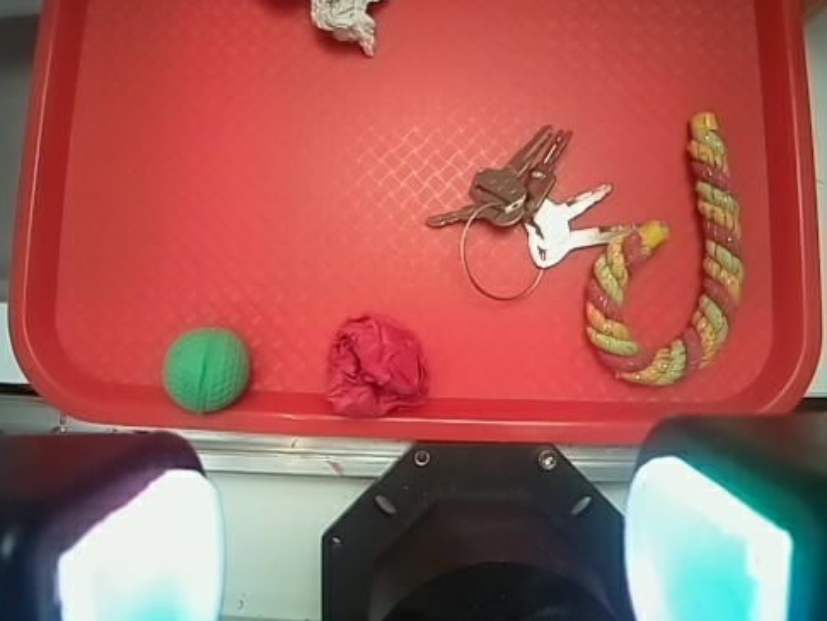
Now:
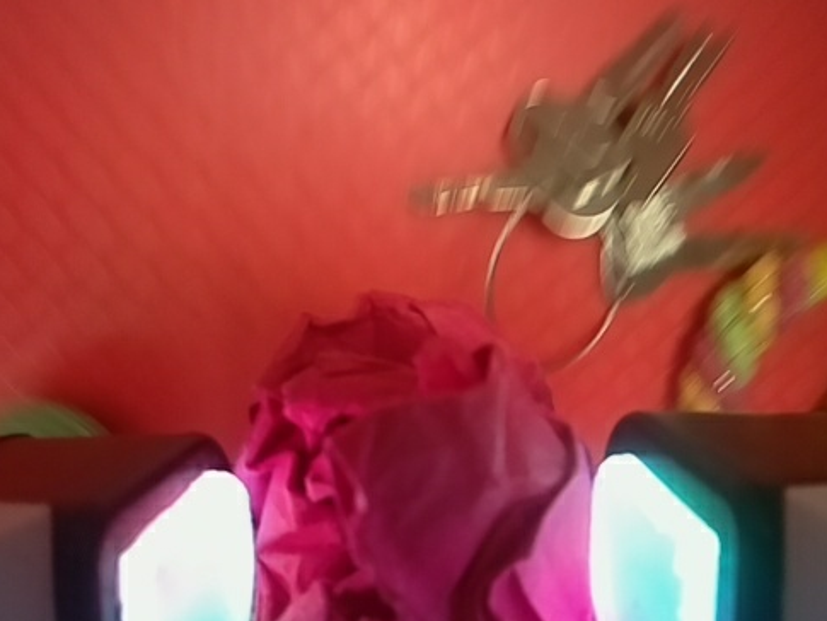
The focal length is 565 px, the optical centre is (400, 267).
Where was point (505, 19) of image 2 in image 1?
[463, 139]
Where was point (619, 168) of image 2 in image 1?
[522, 198]
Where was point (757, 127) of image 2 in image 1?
[605, 172]
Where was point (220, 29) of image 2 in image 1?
[333, 158]
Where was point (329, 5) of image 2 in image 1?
[381, 142]
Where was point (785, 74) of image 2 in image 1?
[615, 144]
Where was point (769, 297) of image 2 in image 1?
[617, 255]
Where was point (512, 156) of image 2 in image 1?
[473, 200]
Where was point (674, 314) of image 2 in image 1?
[576, 276]
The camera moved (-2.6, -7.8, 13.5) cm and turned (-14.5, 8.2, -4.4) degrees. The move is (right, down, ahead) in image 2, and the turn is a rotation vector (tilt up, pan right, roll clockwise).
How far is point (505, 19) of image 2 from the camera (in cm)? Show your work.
Match in image 1: (463, 139)
Lens distortion: small
Without the rotation = (463, 139) rotated by (14.5, -8.2, 4.4) degrees = (400, -20)
Parallax in x = 400 - 505 = -105 px
Pixels from centre = 400 - 400 = 0 px
Depth = (focal length × move right - pixels from centre × move ahead) / parallax = (565 × (-2.6) - 0 × 13.5) / (-105) = (-1469 - 0) / (-105) = -1469 / (-105) = 14.0 cm
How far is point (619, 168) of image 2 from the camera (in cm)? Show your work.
Match in image 1: (522, 198)
Lens distortion: small
Without the rotation = (522, 198) rotated by (14.5, -8.2, 4.4) degrees = (455, 55)
Parallax in x = 455 - 619 = -164 px
Pixels from centre = 455 - 400 = 55 px
Depth = (focal length × move right - pixels from centre × move ahead) / parallax = (565 × (-2.6) - 55 × 13.5) / (-164) = (-1469 - 742.5) / (-164) = -2211.5 / (-164) = 13.5 cm
